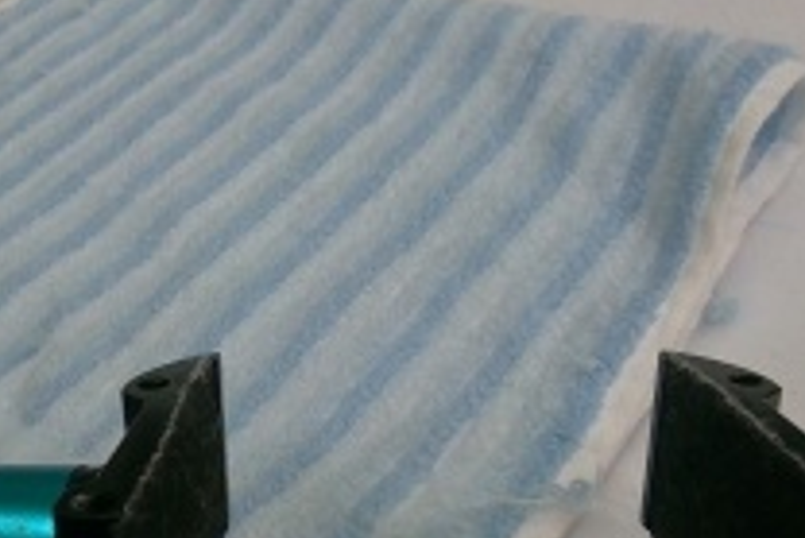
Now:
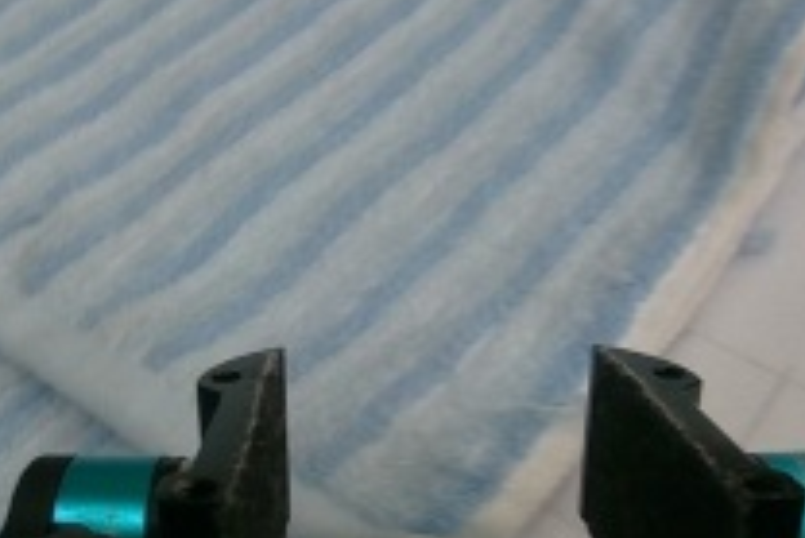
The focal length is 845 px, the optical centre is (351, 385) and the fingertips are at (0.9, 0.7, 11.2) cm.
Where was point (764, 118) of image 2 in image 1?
[712, 195]
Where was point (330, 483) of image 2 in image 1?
out of view
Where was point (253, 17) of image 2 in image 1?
[228, 134]
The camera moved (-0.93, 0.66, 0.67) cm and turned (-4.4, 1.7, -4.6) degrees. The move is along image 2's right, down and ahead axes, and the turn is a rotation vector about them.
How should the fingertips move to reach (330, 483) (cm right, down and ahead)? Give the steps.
Same point in image 1: out of view, so can't triangulate
Depth by eye ≈ 14.1 cm
Right of the camera = (x - centre x) * depth / focal length = (330 - 351) * 14.1 / 845 = -0.4 cm
Down from the camera = (y - centre y) * depth / focal length = (483 - 385) * 14.1 / 845 = 1.6 cm
Offset = (right, down, depth) - fingertips = (-0.4, 1.6, 14.1) - (0.9, 0.7, 11.2) = (-1.3, 0.9, 2.9) cm
Is that point where the fingertips would close? no
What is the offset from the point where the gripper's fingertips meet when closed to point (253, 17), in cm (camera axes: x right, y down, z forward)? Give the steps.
Same point in image 1: (228, 134)
Lens distortion: small
Without the rotation = (228, 134) rotated by (4.4, -1.7, 4.6) degrees = (223, 50)
Disparity in y = 50 - 17 = 33 px
Pixels from centre = 50 - 385 = -335 px
Depth = (focal length * move down - pixels from centre * move ahead) / disparity = (845 * 0.66 - (-335) * 0.67) / 33 = (557.7 - (-224.45)) / 33 = 782.15 / 33 = 23.7 cm
Right of the camera = (x - centre x) * depth / focal length = (253 - 351) * 23.7 / 845 = -2.7 cm
Down from the camera = (y - centre y) * depth / focal length = (17 - 385) * 23.7 / 845 = -10.3 cm
Offset = (right, down, depth) - fingertips = (-2.7, -10.3, 23.7) - (0.9, 0.7, 11.2) = (-3.6, -11.0, 12.5) cm
Is that point where the fingertips would close? no
